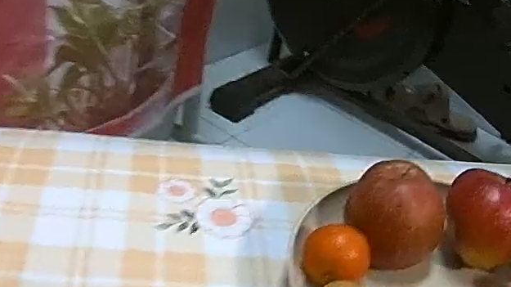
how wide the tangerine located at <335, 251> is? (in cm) 3.9 cm
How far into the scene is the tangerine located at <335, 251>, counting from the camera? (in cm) 32.5 cm
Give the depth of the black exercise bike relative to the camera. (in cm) 127.4 cm
